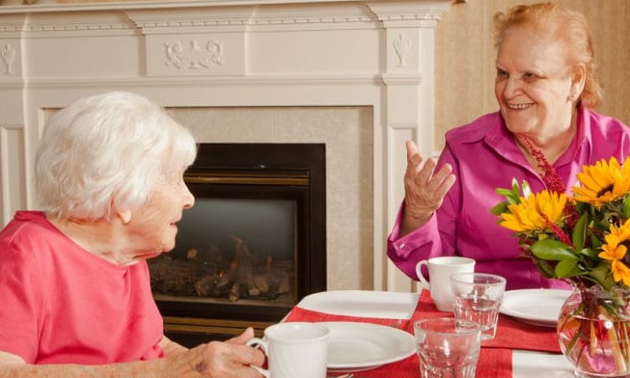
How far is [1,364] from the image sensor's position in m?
1.09

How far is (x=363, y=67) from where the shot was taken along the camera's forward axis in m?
3.34

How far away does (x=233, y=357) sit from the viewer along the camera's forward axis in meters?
1.07

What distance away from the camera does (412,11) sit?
3229 millimetres

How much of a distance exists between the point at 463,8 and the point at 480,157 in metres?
1.55

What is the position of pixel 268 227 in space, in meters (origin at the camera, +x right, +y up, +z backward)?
(-0.20, -0.16, -3.62)

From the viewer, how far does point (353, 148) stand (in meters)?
3.40

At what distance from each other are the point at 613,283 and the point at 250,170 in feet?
8.36

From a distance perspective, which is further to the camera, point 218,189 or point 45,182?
point 218,189

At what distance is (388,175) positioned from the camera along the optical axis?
333cm

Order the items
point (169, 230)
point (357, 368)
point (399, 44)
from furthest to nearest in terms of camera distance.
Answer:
point (399, 44)
point (169, 230)
point (357, 368)

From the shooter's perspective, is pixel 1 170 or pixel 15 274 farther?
pixel 1 170

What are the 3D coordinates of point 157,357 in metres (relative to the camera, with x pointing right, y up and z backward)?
(-0.27, -0.29, -1.45)

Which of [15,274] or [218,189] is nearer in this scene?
[15,274]

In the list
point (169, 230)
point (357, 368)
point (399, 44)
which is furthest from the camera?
point (399, 44)

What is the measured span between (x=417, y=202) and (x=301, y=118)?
1.84 m

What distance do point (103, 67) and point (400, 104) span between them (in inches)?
50.4

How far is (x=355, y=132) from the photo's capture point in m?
3.40

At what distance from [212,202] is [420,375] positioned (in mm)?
2608

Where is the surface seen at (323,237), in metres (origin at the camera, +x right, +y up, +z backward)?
(0.04, -0.20, -3.46)

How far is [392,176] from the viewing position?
3323 mm

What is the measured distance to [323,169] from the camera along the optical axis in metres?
3.44

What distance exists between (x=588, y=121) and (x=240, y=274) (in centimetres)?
205
